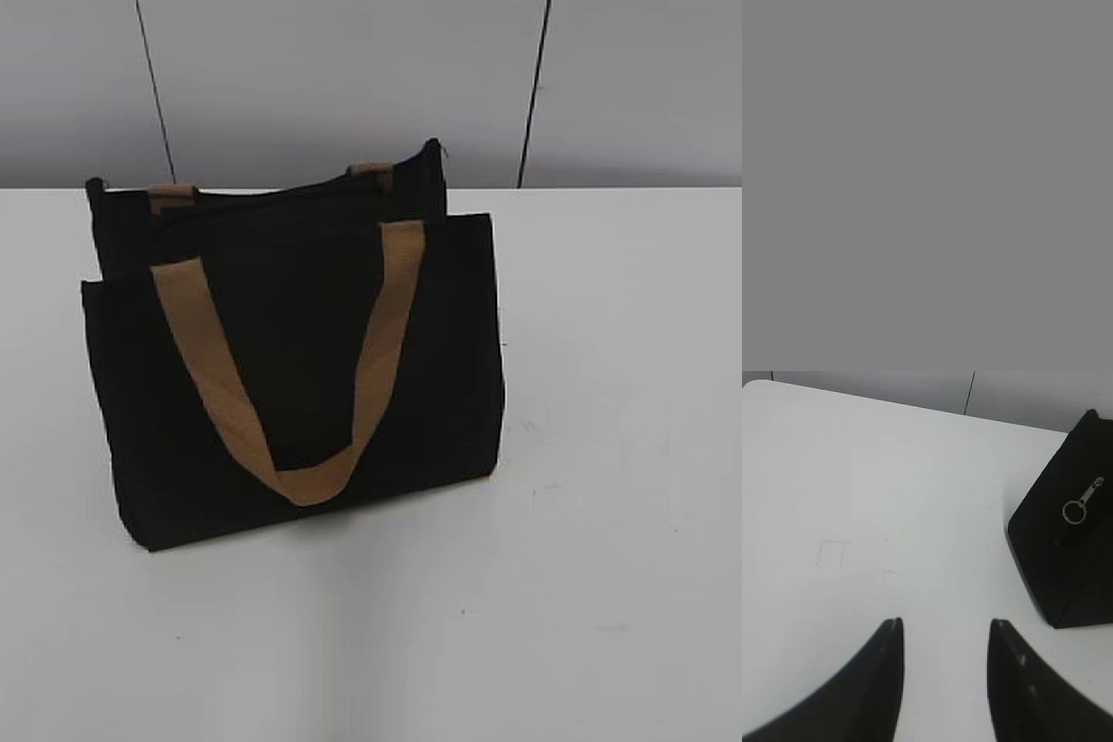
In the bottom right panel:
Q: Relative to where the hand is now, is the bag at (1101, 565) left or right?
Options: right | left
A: right
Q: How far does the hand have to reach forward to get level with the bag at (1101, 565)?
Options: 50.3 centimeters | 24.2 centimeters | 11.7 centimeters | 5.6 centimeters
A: 24.2 centimeters
